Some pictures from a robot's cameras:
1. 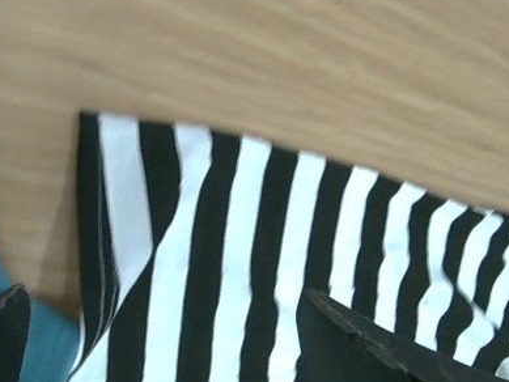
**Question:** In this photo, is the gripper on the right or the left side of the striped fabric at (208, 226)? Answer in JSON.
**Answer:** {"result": "left"}

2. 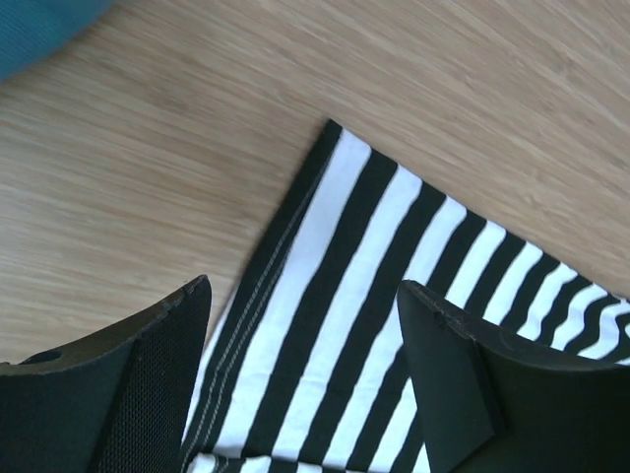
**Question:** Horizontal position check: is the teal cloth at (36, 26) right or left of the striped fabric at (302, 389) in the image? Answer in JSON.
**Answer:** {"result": "left"}

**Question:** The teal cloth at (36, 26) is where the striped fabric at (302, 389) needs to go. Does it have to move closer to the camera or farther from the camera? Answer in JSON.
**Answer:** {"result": "closer"}

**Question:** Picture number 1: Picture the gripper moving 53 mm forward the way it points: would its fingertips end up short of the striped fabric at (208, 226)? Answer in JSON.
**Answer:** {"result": true}

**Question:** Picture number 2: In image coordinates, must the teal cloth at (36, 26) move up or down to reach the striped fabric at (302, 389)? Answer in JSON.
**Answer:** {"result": "down"}

